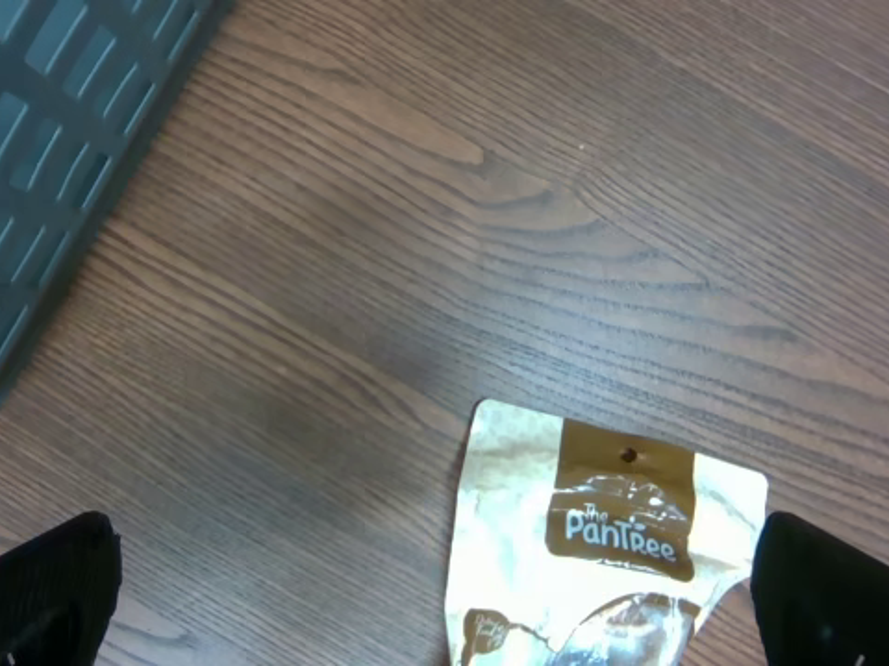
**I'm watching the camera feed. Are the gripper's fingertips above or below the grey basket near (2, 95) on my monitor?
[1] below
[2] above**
[1] below

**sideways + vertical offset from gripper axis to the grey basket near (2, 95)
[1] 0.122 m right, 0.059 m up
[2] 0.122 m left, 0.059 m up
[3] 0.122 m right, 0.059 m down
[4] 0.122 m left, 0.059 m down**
[2] 0.122 m left, 0.059 m up

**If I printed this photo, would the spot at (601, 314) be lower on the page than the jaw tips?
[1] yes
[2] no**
[2] no

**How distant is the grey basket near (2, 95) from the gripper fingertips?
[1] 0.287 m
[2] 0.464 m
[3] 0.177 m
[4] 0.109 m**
[3] 0.177 m

